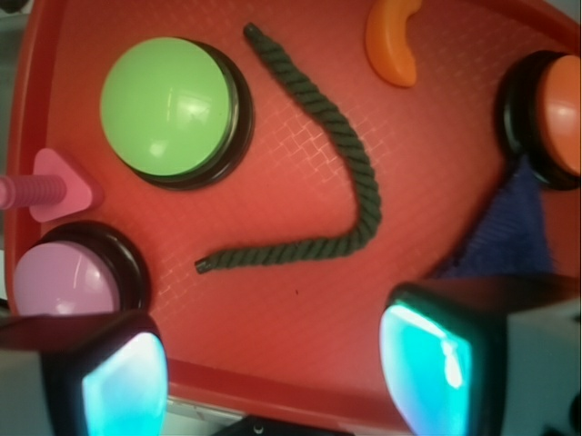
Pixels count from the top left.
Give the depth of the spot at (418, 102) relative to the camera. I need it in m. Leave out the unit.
0.173
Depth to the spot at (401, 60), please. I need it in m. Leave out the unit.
0.161
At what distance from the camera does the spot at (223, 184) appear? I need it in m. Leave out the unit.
0.185
